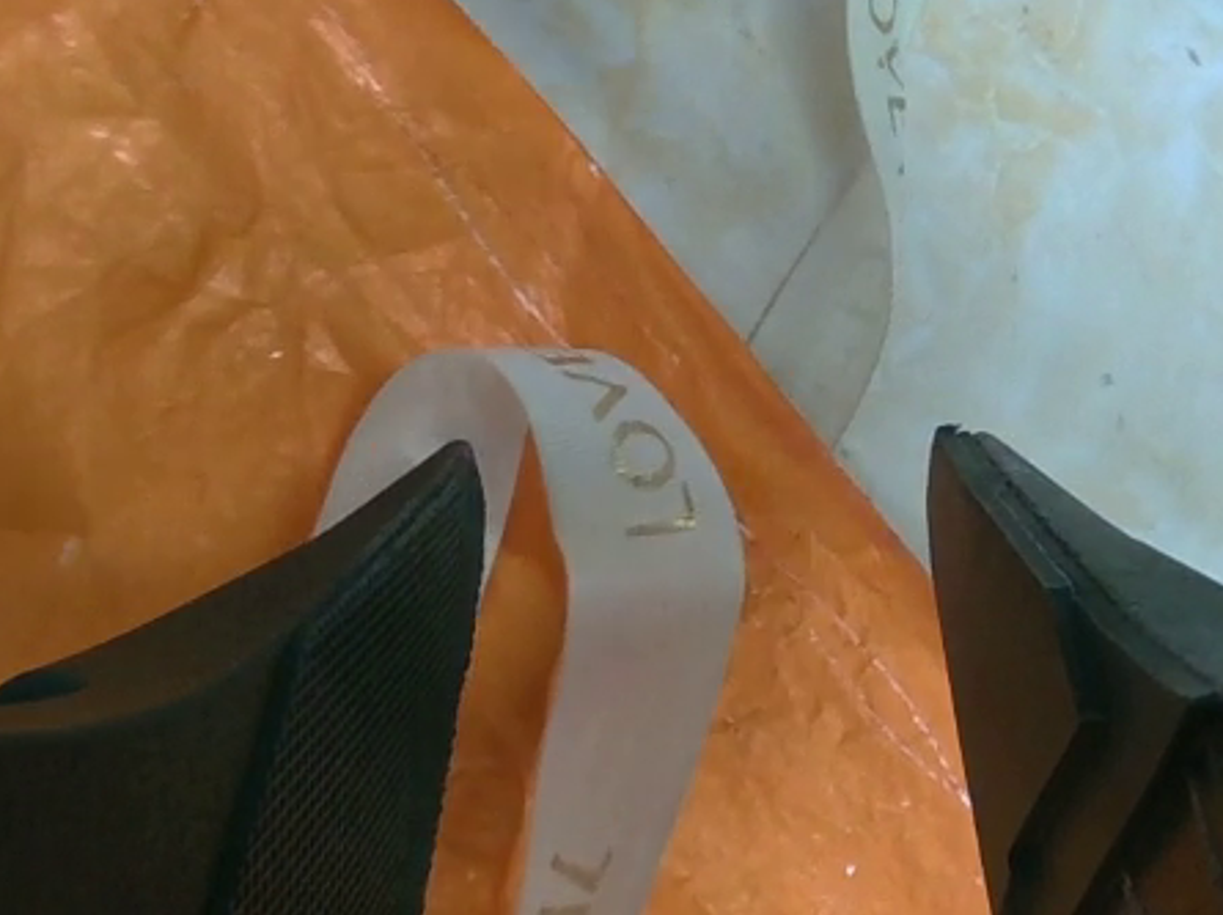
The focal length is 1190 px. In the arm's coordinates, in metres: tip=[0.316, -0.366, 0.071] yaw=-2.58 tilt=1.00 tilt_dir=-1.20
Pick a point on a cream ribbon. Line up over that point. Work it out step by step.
Cream ribbon: pixel (638, 509)
Going straight down, the gripper lands at: (717, 464)
Error right in the picture ~ -0.010 m
Error up in the picture ~ -0.005 m
Picture right, in the arm's axes = (cos(yaw), sin(yaw)) = (cos(-2.58), sin(-2.58)) = (-0.846, -0.533)
Picture up, in the arm's axes = (-sin(yaw), cos(yaw)) = (0.533, -0.846)
Move = error right * picture right + error up * picture up = -0.010 * (-0.846, -0.533) + (-0.005) * (0.533, -0.846) = (0.006, 0.010) m
Goal = tip + move = (0.316, -0.366) + (0.006, 0.010) = (0.322, -0.356) m
Length of the move = sqrt(0.006**2 + 0.010**2) = 0.012 m
Lined up before moving (within 0.02 m)? 0.012 < 0.02, so yes
